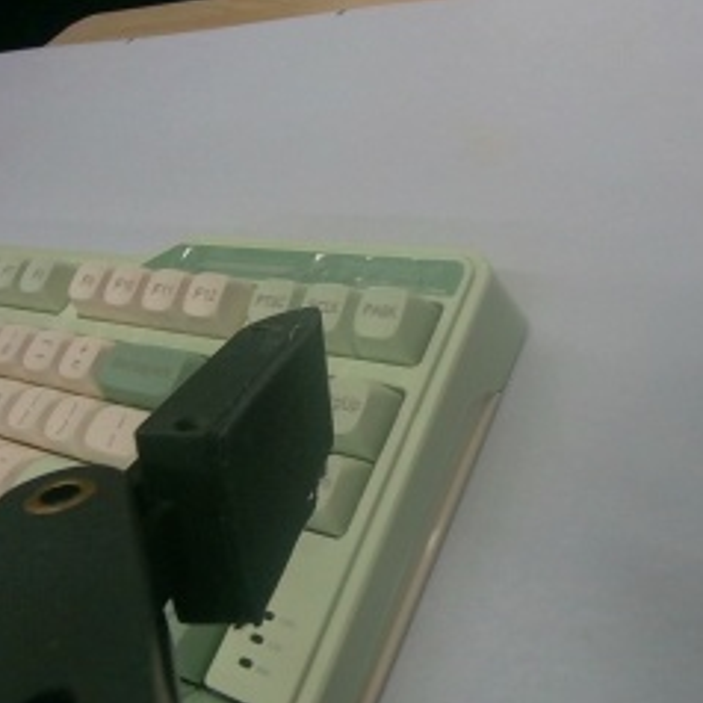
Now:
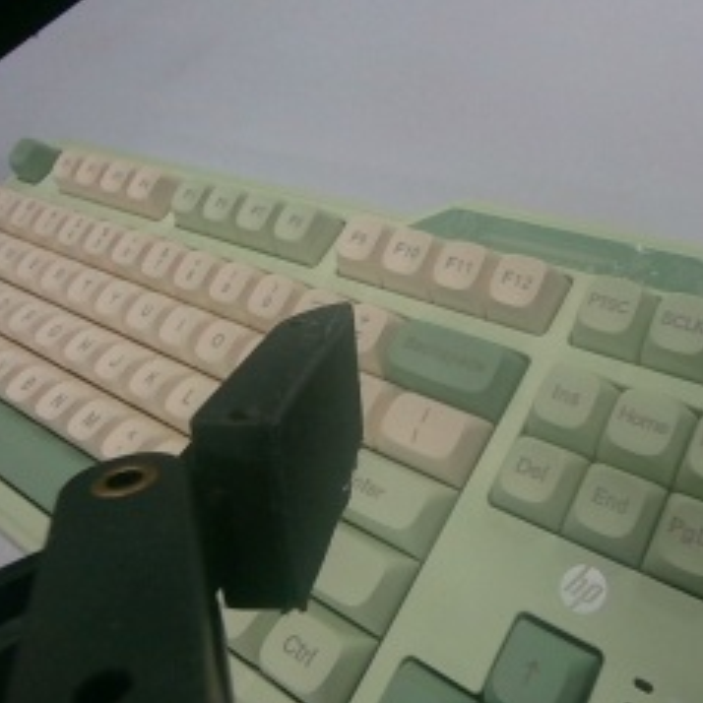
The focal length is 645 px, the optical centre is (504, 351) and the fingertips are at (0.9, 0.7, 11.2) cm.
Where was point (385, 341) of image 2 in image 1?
[97, 365]
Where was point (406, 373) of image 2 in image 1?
[113, 390]
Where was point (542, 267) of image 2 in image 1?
[224, 280]
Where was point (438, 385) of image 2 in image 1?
[136, 394]
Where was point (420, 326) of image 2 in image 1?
[128, 347]
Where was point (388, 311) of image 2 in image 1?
[103, 339]
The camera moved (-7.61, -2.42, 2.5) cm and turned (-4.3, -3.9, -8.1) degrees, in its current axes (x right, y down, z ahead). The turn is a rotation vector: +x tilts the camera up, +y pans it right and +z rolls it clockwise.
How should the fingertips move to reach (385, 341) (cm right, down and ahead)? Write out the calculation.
Same point in image 1: (97, 365)
Lens distortion: small
Corrected for the turn = (97, 365) rotated by (4.3, 3.9, 8.1) degrees = (160, 265)
Disparity in x = 160 − 385 = -225 px
Pixels from centre = 160 − 504 = -344 px
Depth = (focal length × move right − pixels from centre × move ahead) ÷ disparity = (645 × (-7.61) − (-344) × 2.5) ÷ (-225) = (-4908.45 − (-860)) ÷ (-225) = -4048.45 ÷ (-225) = 18.0 cm
Right of the camera = (x − centre x) × depth ÷ focal length = (385 − 504) × 18.0 ÷ 645 = -3.3 cm
Down from the camera = (y − centre y) × depth ÷ focal length = (341 − 351) × 18.0 ÷ 645 = -0.3 cm
From the fingertips = (right, down, depth) − fingertips = (-3.3, -0.3, 18.0) − (0.9, 0.7, 11.2) = (-4.2, -1.0, 6.8) cm
If I closed now, would that point be between the fingertips? no
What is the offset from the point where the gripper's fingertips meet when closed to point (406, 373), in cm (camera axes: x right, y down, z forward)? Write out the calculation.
Same point in image 1: (113, 390)
Lens distortion: small
Corrected for the turn = (113, 390) rotated by (4.3, 3.9, 8.1) degrees = (172, 291)
Disparity in x = 172 − 406 = -234 px
Pixels from centre = 172 − 504 = -332 px
Depth = (focal length × move right − pixels from centre × move ahead) ÷ disparity = (645 × (-7.61) − (-332) × 2.5) ÷ (-234) = (-4908.45 − (-830)) ÷ (-234) = -4078.45 ÷ (-234) = 17.4 cm
Right of the camera = (x − centre x) × depth ÷ focal length = (406 − 504) × 17.4 ÷ 645 = -2.6 cm
Down from the camera = (y − centre y) × depth ÷ focal length = (373 − 351) × 17.4 ÷ 645 = 0.6 cm
From the fingertips = (right, down, depth) − fingertips = (-2.6, 0.6, 17.4) − (0.9, 0.7, 11.2) = (-3.5, -0.1, 6.2) cm
If I closed now, would that point be between the fingertips? no
